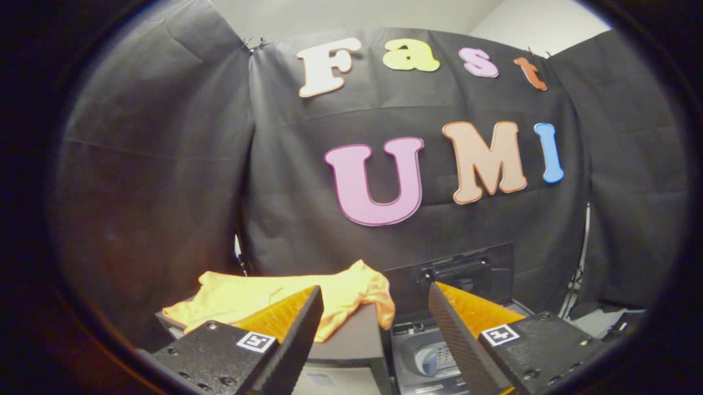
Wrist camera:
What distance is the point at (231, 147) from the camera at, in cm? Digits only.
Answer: 64.6
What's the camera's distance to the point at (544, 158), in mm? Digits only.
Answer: 578
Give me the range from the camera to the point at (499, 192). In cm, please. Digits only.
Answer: 60.8
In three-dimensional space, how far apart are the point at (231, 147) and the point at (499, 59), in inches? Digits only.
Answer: 46.4
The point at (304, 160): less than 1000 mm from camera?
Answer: Yes.
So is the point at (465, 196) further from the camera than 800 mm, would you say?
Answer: No.
